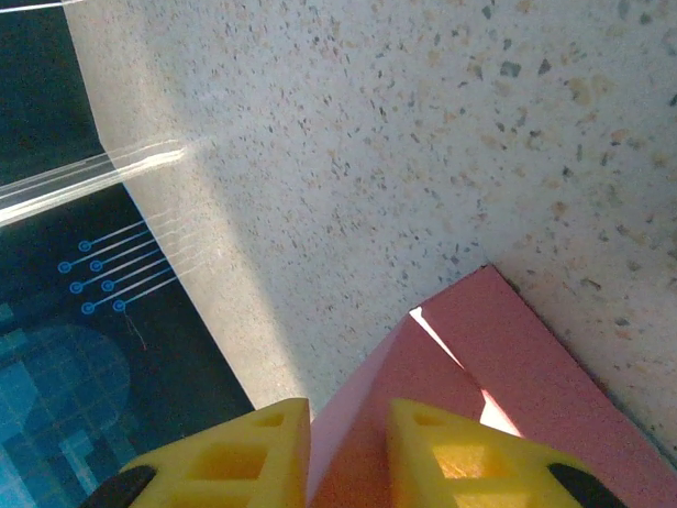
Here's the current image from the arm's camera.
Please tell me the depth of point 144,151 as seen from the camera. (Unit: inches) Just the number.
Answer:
17.0
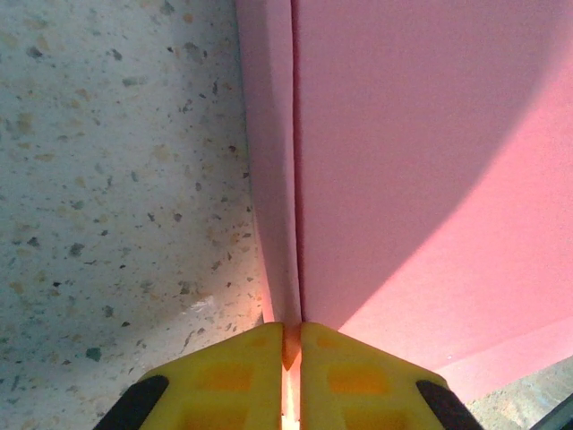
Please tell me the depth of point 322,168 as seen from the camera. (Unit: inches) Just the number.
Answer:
3.9
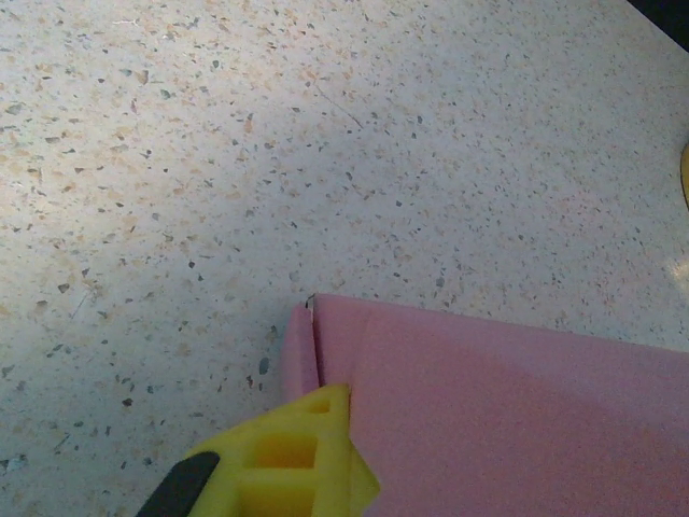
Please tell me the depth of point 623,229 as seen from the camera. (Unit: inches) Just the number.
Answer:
10.3
